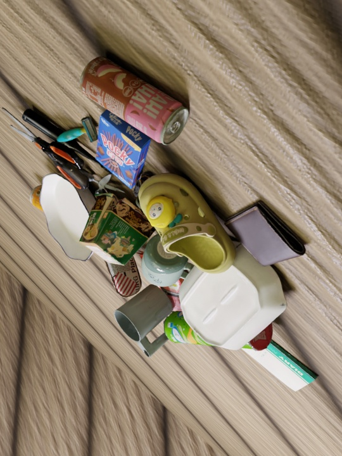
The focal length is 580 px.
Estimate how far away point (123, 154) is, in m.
0.937
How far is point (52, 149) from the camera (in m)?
1.115
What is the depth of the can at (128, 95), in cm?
76.7
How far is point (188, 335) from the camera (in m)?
1.116
